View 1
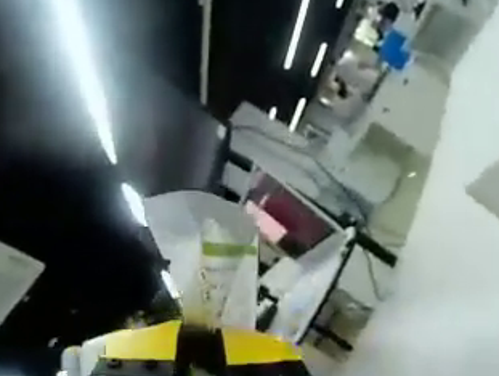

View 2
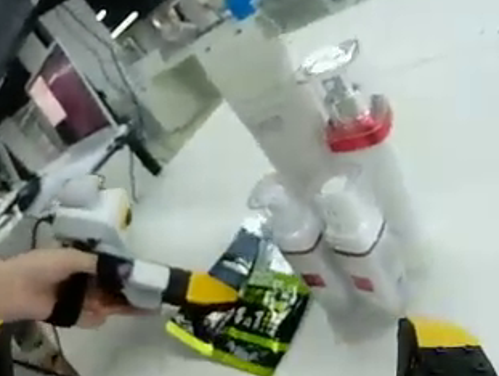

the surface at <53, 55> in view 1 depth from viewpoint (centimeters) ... 193
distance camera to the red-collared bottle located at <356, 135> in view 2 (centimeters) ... 17
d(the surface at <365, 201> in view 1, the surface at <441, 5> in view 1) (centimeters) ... 239
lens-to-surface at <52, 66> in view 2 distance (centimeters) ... 64
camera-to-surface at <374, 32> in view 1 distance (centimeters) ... 448
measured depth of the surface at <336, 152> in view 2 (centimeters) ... 19
